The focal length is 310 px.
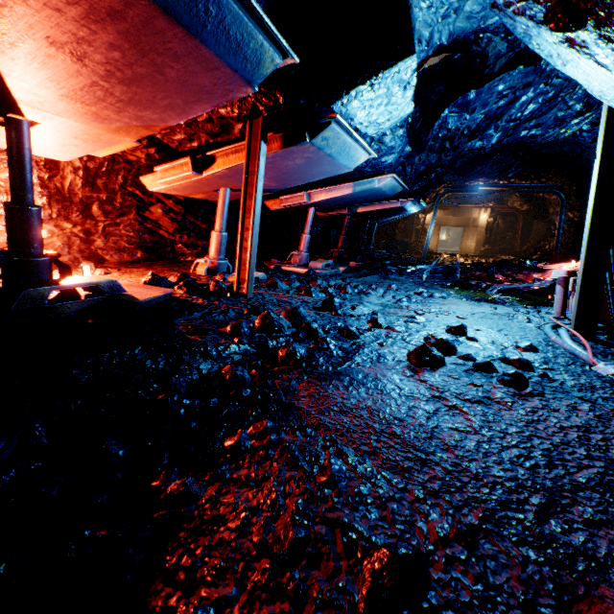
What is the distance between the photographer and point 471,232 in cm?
2506

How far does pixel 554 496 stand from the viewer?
1.26m

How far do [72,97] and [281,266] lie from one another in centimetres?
553

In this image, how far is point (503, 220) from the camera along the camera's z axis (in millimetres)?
23453

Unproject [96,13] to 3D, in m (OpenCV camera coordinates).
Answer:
(-1.15, -1.59, 1.67)

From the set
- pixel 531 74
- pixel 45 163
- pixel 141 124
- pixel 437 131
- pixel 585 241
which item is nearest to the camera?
pixel 141 124

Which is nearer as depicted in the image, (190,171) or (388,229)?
(190,171)

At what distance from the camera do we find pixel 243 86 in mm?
2557

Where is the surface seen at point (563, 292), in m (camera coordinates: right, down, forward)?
(3.52, -0.20, 4.21)

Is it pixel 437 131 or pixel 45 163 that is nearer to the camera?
pixel 45 163

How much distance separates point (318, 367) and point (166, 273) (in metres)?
3.71

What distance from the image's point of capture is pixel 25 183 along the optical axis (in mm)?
2719

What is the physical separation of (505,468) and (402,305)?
3.54 m

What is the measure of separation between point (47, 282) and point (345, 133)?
136 inches

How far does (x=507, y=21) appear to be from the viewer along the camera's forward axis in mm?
2717

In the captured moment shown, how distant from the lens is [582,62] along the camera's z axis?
2209 mm

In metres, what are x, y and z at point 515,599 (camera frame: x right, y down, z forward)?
(0.61, 0.85, 0.89)

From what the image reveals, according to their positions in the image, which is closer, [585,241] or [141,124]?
[141,124]

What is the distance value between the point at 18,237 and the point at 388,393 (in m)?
3.46

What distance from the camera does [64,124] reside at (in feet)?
8.92

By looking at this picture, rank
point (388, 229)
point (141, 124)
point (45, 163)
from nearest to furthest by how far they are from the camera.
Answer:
1. point (141, 124)
2. point (45, 163)
3. point (388, 229)

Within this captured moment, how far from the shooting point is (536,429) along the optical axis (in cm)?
172

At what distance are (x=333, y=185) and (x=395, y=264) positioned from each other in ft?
22.7
